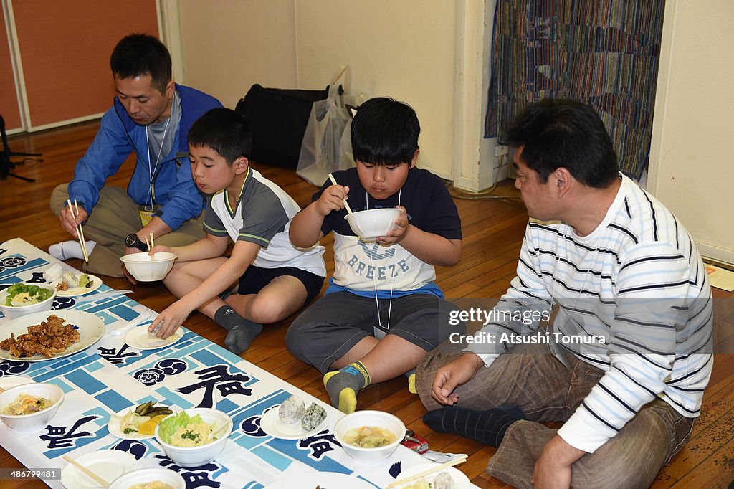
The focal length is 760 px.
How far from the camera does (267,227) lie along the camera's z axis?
2.37 meters

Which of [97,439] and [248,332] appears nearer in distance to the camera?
[97,439]

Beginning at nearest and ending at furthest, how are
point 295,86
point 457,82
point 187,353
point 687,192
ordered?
point 187,353 → point 687,192 → point 457,82 → point 295,86

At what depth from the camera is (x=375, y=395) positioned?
7.04 ft

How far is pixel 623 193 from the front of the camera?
164 cm

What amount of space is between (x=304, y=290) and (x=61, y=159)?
2.61m

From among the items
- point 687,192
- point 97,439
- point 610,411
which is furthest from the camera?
point 687,192

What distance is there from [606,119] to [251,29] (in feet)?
8.03

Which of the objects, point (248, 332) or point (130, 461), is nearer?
point (130, 461)

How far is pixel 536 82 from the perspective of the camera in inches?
137

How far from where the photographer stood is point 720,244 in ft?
9.78

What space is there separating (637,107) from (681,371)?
1747mm

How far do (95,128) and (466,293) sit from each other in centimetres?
333

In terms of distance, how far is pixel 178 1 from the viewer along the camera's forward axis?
522 cm

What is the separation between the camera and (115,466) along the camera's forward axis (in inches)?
65.9

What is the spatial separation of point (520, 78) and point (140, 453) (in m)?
2.51

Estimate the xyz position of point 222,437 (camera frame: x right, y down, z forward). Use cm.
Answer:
(-32, 42, 166)

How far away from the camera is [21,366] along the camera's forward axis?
2119mm

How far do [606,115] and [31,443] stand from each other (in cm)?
254

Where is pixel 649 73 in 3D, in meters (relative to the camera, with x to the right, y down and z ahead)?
(1.15, -0.69, 3.07)

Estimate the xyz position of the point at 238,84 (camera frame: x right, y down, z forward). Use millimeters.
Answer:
(-855, -1064, 5020)

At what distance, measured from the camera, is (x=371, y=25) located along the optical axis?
13.1ft
